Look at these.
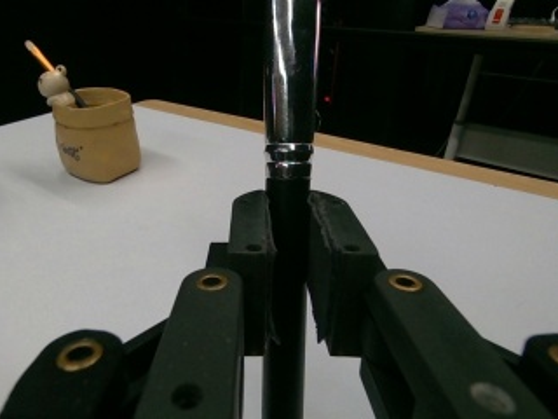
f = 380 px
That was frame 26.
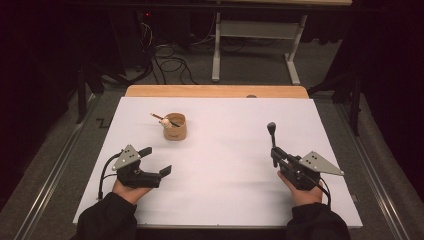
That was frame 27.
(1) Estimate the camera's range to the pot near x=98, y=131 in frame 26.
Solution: 34.0 cm
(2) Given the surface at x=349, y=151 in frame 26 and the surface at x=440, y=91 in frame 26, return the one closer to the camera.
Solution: the surface at x=349, y=151 in frame 26
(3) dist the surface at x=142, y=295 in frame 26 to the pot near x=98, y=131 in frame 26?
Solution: 18.5 cm
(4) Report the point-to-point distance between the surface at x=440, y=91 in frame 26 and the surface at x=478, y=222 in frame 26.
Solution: 150.9 cm
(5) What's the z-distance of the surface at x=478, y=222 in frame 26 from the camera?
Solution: 31.8 cm
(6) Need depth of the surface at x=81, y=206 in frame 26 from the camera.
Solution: 32.3 cm
